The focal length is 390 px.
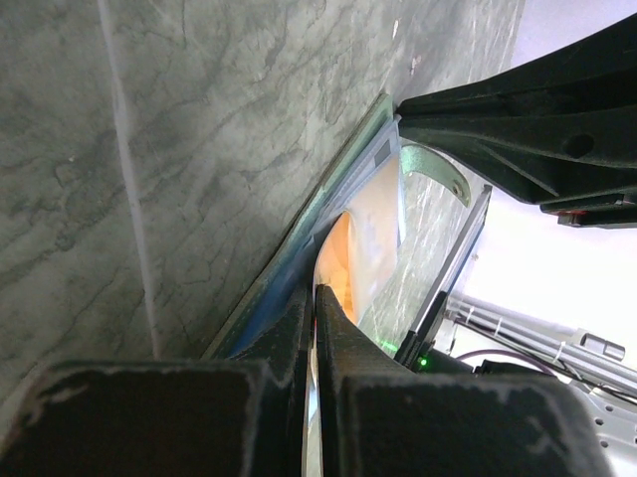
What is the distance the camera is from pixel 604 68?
0.13 meters

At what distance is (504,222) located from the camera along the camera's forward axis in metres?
0.61

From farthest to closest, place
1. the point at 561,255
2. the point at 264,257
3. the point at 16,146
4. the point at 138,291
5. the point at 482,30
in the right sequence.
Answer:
the point at 561,255
the point at 482,30
the point at 264,257
the point at 138,291
the point at 16,146

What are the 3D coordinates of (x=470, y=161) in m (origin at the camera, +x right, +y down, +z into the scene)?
(0.074, -0.039, 0.188)

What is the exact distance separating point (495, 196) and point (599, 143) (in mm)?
502

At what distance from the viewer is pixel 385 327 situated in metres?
0.31

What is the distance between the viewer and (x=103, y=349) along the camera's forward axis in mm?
91

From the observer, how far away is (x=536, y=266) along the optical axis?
639mm

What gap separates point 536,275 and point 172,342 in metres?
0.68

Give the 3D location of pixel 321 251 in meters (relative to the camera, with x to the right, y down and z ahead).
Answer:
(0.002, 0.004, 0.158)

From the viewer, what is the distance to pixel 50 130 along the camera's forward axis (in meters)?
0.07

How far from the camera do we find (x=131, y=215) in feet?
0.28

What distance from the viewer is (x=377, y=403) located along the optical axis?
0.03 meters

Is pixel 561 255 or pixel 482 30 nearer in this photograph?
pixel 482 30

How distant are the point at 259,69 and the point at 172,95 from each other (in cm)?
2.9

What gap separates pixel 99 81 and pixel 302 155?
72mm

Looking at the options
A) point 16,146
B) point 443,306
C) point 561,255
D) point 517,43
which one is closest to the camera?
point 16,146

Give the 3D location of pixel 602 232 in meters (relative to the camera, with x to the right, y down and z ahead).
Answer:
(0.392, -0.012, 0.530)

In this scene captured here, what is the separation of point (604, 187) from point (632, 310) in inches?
23.64

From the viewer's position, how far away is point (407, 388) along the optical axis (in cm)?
3.4

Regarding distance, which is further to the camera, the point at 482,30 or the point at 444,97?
the point at 482,30

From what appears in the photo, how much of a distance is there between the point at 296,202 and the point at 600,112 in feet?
0.35

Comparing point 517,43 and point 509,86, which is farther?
point 517,43
